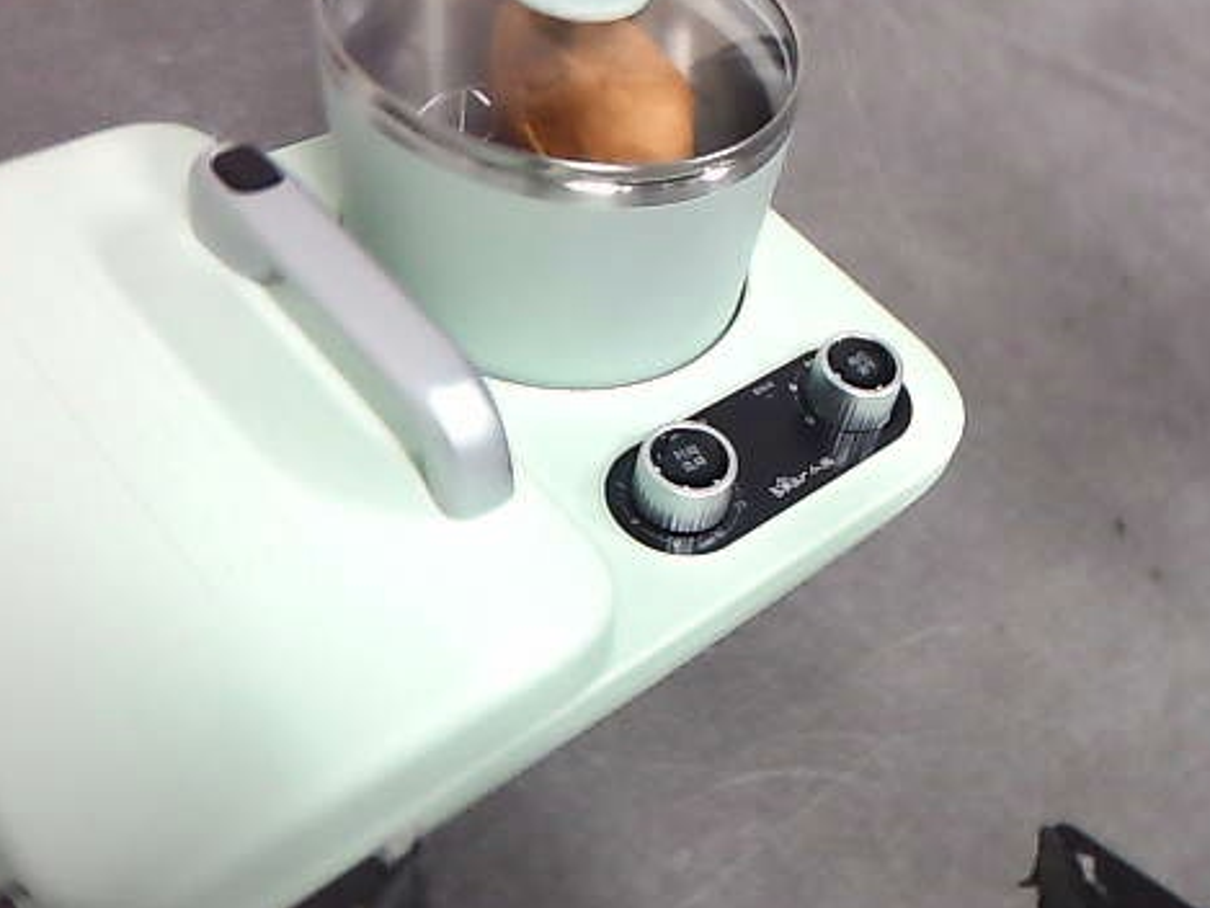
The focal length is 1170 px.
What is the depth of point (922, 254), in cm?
58.5
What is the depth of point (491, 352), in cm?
39.8
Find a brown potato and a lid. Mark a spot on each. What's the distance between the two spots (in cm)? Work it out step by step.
Brown potato: pixel (579, 88), depth ~ 38.3 cm
Lid: pixel (648, 101), depth ~ 38.5 cm
Offset in the image plane ~ 2.3 cm
Depth offset = 38.5 - 38.3 = 0.2 cm
Distance = sqrt(offset in the image plane**2 + depth offset**2) = sqrt(2.3**2 + 0.2**2) = 2.3 cm
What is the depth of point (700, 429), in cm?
39.1
